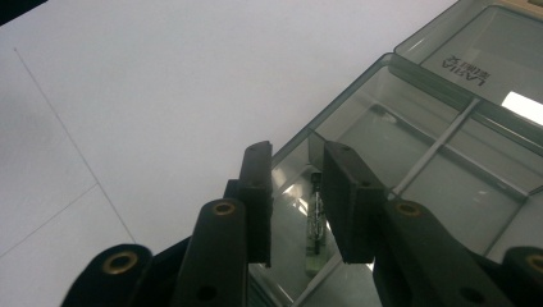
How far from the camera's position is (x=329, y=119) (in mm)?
149

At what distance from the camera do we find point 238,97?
200 mm

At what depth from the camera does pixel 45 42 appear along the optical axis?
260mm

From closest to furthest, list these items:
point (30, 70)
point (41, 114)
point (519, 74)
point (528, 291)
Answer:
point (528, 291) → point (519, 74) → point (41, 114) → point (30, 70)

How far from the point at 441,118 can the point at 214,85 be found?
0.155 metres

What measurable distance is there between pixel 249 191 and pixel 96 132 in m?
0.176

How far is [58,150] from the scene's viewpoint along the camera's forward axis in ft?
0.653

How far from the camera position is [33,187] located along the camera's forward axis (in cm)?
18.7

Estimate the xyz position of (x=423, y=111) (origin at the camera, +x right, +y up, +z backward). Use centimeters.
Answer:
(9.6, 2.6, -17.5)

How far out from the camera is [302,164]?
15.8 centimetres

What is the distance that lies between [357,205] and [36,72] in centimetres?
29.6

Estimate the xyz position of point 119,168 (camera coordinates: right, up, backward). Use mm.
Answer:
(-101, -10, -185)

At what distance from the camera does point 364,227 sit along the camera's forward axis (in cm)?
7.7

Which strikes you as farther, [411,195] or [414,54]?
[414,54]

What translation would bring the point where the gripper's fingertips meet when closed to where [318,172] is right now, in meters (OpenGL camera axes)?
(0.019, -0.004, -0.049)

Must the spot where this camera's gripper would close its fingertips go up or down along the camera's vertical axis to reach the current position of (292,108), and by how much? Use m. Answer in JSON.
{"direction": "up", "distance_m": 0.037}

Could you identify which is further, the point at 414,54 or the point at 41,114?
the point at 41,114

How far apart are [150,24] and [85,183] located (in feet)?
0.507

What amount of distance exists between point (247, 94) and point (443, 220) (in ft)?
0.471

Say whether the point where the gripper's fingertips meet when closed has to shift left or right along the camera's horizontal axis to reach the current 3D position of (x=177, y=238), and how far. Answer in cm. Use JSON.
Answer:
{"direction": "left", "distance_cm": 6.2}

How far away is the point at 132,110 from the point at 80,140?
0.042m

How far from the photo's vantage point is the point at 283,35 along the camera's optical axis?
8.83 inches

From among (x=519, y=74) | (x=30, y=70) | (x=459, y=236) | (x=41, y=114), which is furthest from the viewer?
(x=30, y=70)

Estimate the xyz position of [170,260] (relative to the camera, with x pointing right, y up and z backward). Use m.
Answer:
(-0.024, -0.026, -0.067)

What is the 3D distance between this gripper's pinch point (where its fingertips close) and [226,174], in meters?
0.071

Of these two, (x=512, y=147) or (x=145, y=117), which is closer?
(x=512, y=147)

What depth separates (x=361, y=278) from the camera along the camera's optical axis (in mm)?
135
